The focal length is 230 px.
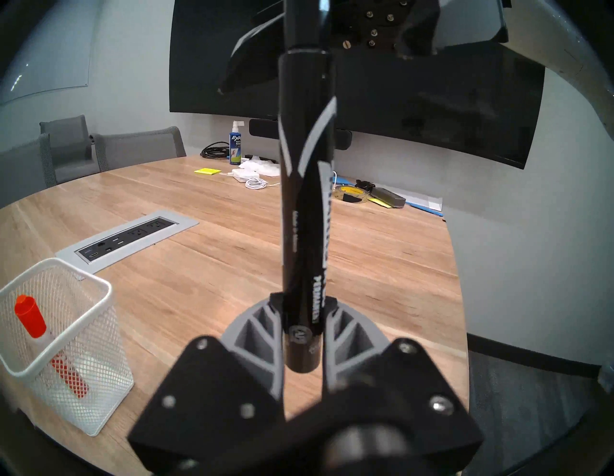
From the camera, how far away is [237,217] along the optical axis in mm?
527

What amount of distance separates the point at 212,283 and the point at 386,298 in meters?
0.253

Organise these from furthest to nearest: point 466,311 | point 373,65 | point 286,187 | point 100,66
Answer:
1. point 100,66
2. point 466,311
3. point 373,65
4. point 286,187

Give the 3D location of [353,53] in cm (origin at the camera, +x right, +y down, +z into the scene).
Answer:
(17.2, -66.3, 76.8)

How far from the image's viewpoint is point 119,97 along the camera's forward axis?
1.468 meters

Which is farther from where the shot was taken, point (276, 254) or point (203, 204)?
point (203, 204)

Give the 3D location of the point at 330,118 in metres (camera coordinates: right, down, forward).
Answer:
(0.008, -0.039, 0.075)

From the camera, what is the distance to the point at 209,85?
1033mm

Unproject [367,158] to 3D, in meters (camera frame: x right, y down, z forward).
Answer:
(0.271, -0.343, 1.013)

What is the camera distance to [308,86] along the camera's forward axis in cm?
6.9

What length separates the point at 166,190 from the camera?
637 mm

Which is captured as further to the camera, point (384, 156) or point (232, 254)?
point (384, 156)

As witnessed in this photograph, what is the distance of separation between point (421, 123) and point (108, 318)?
95.0 centimetres

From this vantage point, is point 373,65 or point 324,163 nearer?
point 324,163

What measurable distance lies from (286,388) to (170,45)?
156.5 cm

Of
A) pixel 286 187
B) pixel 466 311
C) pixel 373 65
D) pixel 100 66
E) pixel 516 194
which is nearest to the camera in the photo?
pixel 286 187

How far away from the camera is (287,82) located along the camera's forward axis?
69mm

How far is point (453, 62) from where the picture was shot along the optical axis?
65.3 cm

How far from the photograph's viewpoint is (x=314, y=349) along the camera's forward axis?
0.378ft

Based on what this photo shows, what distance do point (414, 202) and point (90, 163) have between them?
2504 mm

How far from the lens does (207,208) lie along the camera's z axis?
555 mm

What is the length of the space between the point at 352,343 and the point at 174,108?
4.906ft

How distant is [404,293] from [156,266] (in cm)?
38.6
